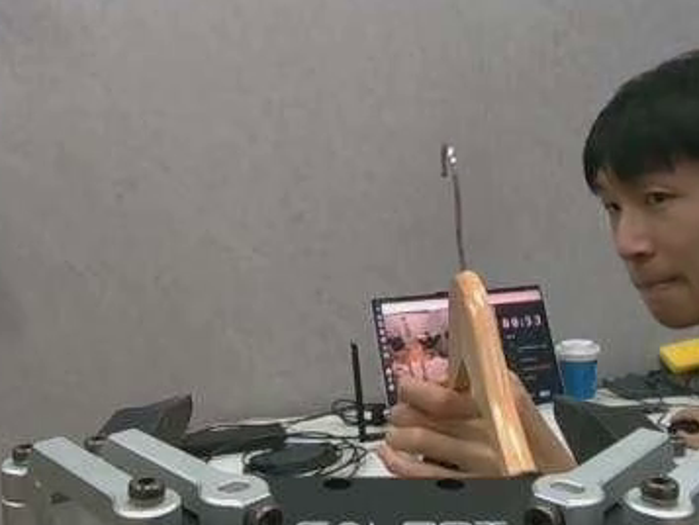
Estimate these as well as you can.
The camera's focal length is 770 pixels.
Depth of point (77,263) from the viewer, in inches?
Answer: 61.1 in
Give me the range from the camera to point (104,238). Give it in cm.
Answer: 155.8 cm
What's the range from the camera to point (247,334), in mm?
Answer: 1609 mm
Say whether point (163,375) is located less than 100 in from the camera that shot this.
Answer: Yes
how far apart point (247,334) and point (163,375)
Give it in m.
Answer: 0.191 m
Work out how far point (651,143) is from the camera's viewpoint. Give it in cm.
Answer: 67.0 cm
